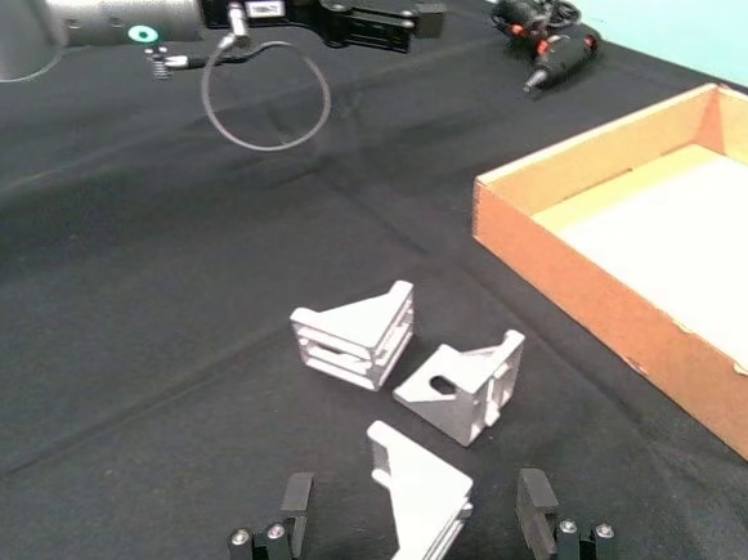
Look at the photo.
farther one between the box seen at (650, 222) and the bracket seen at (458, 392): box
